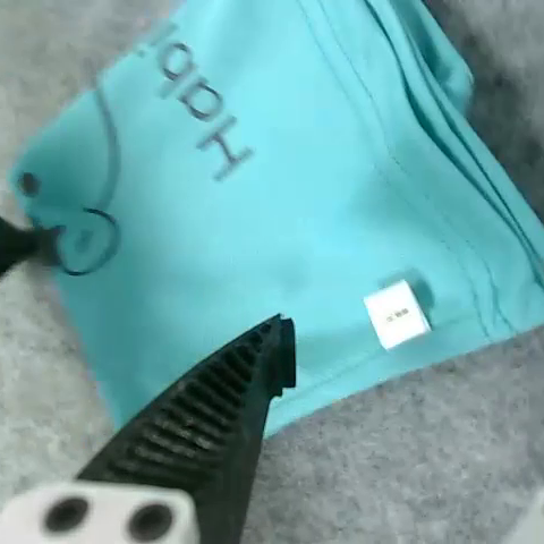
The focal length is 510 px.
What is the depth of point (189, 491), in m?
0.079
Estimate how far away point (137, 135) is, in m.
0.203
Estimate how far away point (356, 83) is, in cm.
16.4
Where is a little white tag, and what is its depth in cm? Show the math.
Position in the image: (397, 314)
Endpoints: (384, 289), (408, 340)
Apparent size = sqrt((408 - 384)^2 + (340 - 289)^2) = 56 px
Physical size: about 1.8 cm
Depth = focal length * physical size / apparent size = 510 * 1.8 / 56 = 16.4 cm
